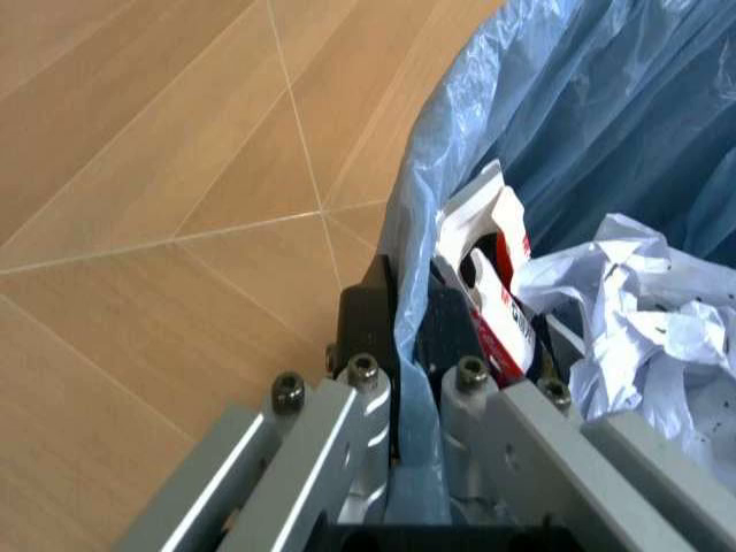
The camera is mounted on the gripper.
Q: Distance of the spot at (201, 171) from camera < 30 cm? Format: JSON
A: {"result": false}
Q: Depth to the spot at (284, 220), please. Measure in centimetres. Format: JSON
A: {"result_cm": 54.9}
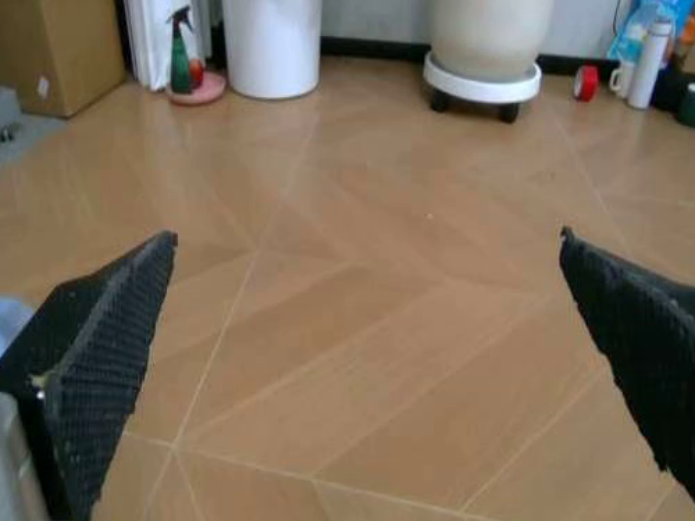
Q: Distance of the spot at (295, 42) from camera < 80 cm? Format: JSON
A: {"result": false}
Q: Depth to the spot at (510, 107), please. Measure in centimetres. Format: JSON
A: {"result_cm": 154.6}
